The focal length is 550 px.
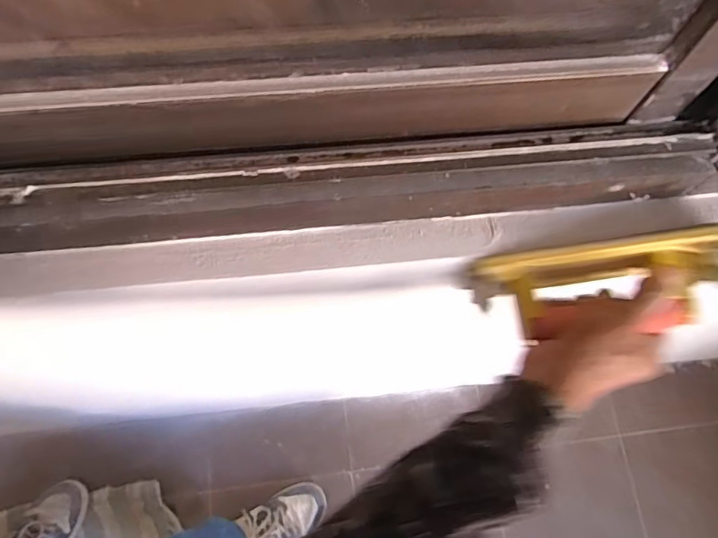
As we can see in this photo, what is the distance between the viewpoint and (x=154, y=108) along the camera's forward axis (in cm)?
30.0

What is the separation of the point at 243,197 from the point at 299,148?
0.158ft

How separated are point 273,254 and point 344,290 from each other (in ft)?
0.237

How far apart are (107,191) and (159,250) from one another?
0.064 metres

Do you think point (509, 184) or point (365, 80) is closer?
point (365, 80)

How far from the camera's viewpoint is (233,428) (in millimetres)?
1266

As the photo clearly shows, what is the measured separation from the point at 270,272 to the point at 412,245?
10.4cm

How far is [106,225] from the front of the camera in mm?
362

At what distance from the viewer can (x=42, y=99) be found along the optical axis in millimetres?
292

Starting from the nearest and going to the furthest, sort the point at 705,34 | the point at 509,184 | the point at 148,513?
the point at 705,34 → the point at 509,184 → the point at 148,513

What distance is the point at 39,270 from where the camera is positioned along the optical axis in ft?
1.252

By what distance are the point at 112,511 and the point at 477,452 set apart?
109.1 cm

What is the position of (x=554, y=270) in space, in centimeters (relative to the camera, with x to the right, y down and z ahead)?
(15.4, 0.1, 43.4)

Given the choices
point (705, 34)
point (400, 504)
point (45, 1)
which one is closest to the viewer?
point (45, 1)

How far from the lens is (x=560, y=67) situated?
313 mm

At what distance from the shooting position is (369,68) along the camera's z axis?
0.303 metres

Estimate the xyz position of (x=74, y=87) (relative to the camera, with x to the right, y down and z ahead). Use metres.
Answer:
(-0.149, -0.096, 0.293)

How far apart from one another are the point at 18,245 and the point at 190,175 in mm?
136

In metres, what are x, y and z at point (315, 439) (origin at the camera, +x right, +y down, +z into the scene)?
(-0.097, 0.382, 1.242)

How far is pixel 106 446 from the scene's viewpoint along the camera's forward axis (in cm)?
123.3

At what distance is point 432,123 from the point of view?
0.346m

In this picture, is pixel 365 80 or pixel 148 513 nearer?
pixel 365 80

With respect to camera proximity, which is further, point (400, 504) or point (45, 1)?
point (400, 504)
